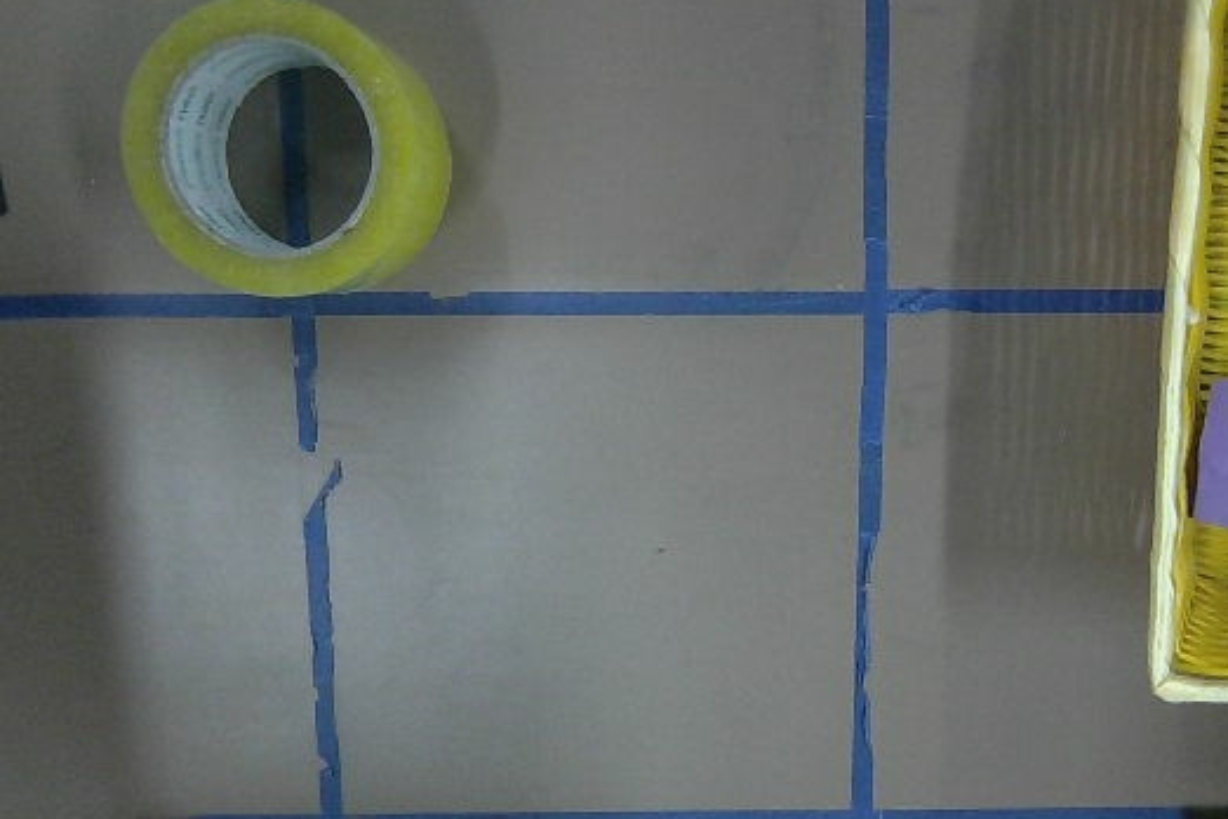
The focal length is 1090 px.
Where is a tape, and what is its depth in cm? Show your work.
Pixel: (238, 41)
Endpoints: (123, 144), (448, 144)
Apparent size = 448 - 123 = 325 px
True size ≈ 11.7 cm
Depth = focal length × true size / apparent size = 1090 × 11.7 / 325 = 39.2 cm
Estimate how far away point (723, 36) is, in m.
0.447
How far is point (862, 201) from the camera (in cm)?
45.8
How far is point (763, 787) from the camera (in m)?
0.497
